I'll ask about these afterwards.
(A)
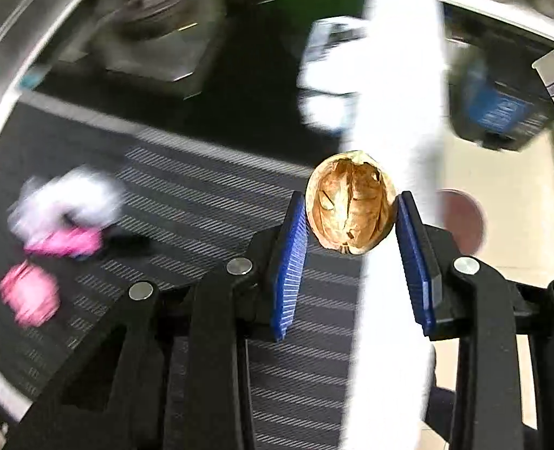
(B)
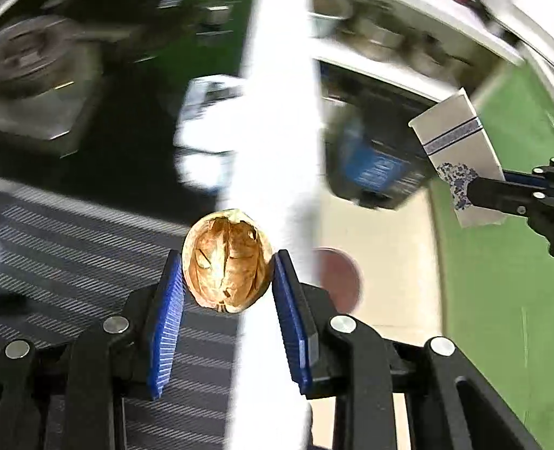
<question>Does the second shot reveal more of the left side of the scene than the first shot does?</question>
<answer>no</answer>
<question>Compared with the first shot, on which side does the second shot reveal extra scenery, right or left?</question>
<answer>right</answer>
